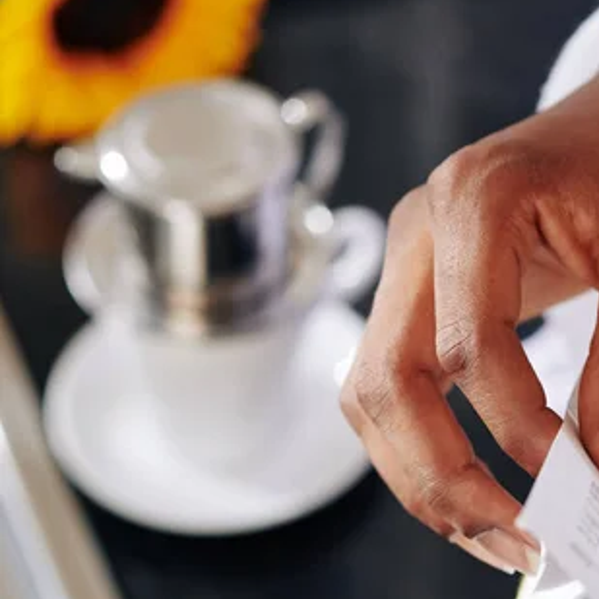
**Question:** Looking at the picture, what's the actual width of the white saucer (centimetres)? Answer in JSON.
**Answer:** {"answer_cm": 13.5}

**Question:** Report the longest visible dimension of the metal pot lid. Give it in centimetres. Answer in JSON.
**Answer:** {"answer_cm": 9.5}

